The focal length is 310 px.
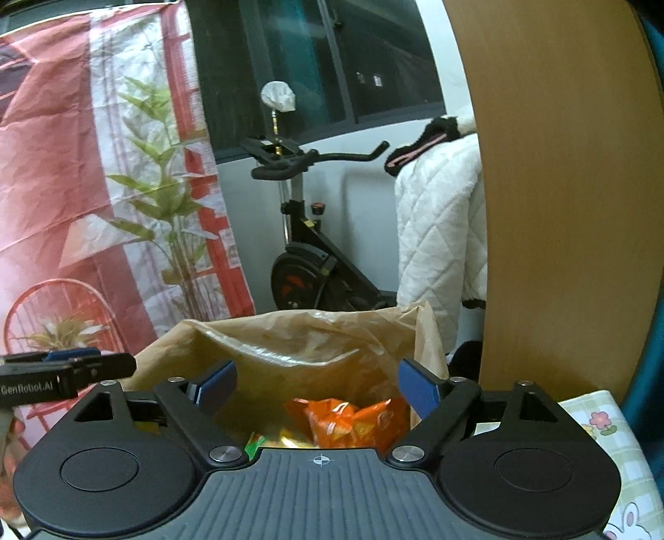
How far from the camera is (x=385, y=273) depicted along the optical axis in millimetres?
1353

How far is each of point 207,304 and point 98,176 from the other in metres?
0.593

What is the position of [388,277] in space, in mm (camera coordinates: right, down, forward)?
(306, -65, 1349)

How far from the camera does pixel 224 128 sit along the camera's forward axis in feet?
4.810

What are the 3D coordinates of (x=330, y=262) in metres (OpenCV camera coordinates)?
(0.046, -0.112, 1.171)

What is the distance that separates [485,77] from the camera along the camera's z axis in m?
0.316

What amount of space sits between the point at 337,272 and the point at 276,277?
0.382m

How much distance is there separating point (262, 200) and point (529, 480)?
64.09 inches

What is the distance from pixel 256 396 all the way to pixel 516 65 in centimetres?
57.4

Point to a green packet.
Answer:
[254,443]

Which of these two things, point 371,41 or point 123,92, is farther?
point 371,41

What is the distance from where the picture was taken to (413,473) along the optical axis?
51 millimetres

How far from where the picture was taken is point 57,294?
0.688m

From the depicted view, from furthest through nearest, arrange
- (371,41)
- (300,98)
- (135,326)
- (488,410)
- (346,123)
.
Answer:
(300,98)
(346,123)
(371,41)
(135,326)
(488,410)

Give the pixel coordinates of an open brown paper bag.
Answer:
[291,337]

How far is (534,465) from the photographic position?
0.147 ft

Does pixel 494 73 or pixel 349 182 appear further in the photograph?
pixel 349 182

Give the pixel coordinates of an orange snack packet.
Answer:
(349, 420)

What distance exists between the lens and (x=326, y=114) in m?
1.402

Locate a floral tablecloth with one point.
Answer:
(602, 428)

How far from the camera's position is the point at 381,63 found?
1069mm
